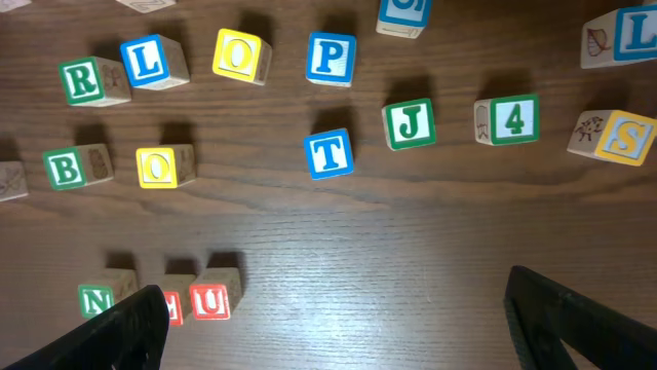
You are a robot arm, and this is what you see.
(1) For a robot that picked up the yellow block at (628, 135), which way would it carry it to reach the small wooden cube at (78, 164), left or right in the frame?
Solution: left
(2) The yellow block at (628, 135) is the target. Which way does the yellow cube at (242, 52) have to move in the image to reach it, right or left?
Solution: right
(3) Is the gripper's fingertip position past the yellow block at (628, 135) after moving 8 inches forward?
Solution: yes
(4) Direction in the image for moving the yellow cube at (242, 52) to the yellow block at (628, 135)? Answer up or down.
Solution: down
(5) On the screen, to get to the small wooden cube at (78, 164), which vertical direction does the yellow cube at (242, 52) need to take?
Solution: down
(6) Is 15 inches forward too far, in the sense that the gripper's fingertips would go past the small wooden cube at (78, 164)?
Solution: yes
